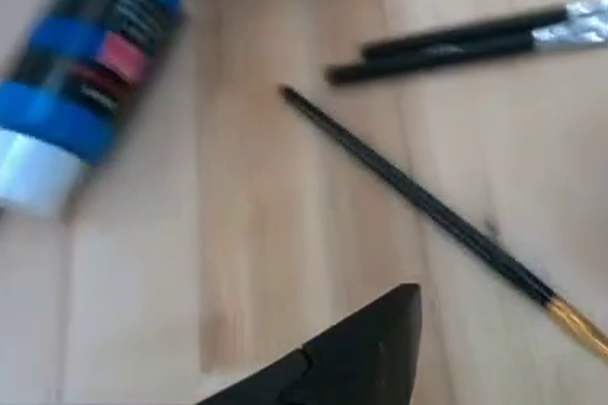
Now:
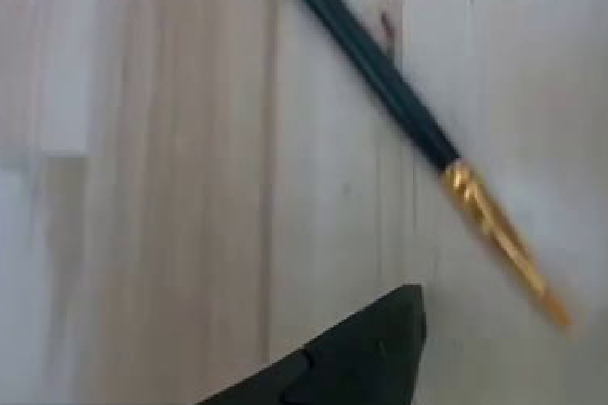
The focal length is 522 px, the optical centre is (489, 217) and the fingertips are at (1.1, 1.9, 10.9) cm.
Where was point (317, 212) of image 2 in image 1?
[475, 352]
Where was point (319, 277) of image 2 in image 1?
[488, 401]
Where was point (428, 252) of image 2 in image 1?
[550, 361]
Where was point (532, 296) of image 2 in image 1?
out of view
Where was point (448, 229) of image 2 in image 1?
[560, 342]
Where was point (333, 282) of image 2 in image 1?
[498, 403]
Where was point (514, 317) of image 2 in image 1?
out of view
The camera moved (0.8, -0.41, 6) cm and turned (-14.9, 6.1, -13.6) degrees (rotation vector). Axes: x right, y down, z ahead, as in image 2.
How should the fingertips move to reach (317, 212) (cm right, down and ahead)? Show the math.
Match in image 1: (475, 352)
Lens distortion: small
Without the rotation = (475, 352) rotated by (14.9, -6.1, 13.6) degrees = (406, 202)
Parallax in x = 406 - 317 = 89 px
Pixels from centre = 406 - 489 = -83 px
Depth = (focal length * move right - pixels from centre * move ahead) / parallax = (522 * 0.8 - (-83) * 6) / 89 = (417.6 - (-498)) / 89 = 915.6 / 89 = 10.3 cm
Right of the camera = (x - centre x) * depth / focal length = (317 - 489) * 10.3 / 522 = -3.4 cm
Down from the camera = (y - centre y) * depth / focal length = (212 - 217) * 10.3 / 522 = -0.1 cm
Offset = (right, down, depth) - fingertips = (-3.4, -0.1, 10.3) - (1.1, 1.9, 10.9) = (-4.5, -2.0, -0.6) cm
Between the fingers? no
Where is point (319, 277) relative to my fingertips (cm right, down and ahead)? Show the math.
Match in image 1: (488, 401)
Lens distortion: small
Without the rotation = (488, 401) rotated by (14.9, -6.1, 13.6) degrees = (408, 249)
Parallax in x = 408 - 319 = 89 px
Pixels from centre = 408 - 489 = -81 px
Depth = (focal length * move right - pixels from centre * move ahead) / parallax = (522 * 0.8 - (-81) * 6) / 89 = (417.6 - (-486)) / 89 = 903.6 / 89 = 10.2 cm
Right of the camera = (x - centre x) * depth / focal length = (319 - 489) * 10.2 / 522 = -3.3 cm
Down from the camera = (y - centre y) * depth / focal length = (277 - 217) * 10.2 / 522 = 1.2 cm
Offset = (right, down, depth) - fingertips = (-3.3, 1.2, 10.2) - (1.1, 1.9, 10.9) = (-4.4, -0.7, -0.7) cm
Between the fingers? maybe
